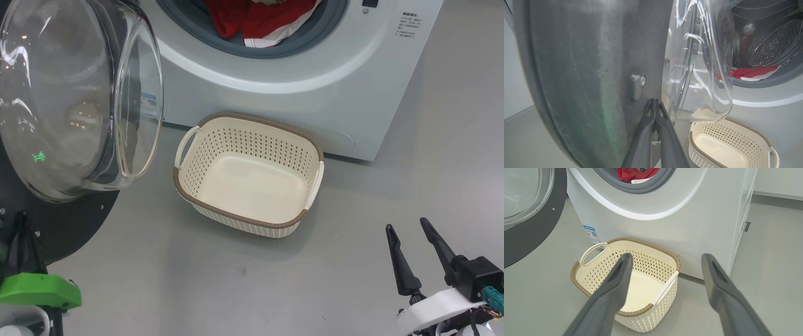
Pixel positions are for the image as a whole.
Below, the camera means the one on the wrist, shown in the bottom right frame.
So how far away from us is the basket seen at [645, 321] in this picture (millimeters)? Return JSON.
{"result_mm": 452}

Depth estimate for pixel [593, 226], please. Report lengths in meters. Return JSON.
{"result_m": 0.70}

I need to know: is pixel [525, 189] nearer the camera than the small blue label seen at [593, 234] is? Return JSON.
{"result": true}

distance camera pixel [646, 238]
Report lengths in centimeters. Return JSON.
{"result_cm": 59}

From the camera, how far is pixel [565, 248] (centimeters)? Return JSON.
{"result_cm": 90}

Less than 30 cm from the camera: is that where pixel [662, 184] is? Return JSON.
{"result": false}

